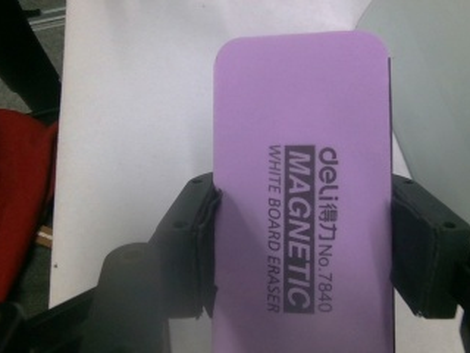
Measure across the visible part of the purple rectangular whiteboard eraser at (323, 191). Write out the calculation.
Actual span: about 4.6 cm
Opposite edges: (222, 191), (389, 191)
Span in the image = 389 - 222 = 167 px
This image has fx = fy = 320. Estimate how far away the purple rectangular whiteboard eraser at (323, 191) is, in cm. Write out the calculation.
Depth = focal length * actual span / span in the image = 320 * 4.6 / 167 = 8.8 cm
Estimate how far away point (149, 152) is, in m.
0.175
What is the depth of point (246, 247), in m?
0.090
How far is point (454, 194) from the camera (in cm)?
14.3
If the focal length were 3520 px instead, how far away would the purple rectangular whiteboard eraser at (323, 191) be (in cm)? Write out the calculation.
Depth = focal length * actual span / span in the image = 3520 * 4.6 / 167 = 97.0 cm
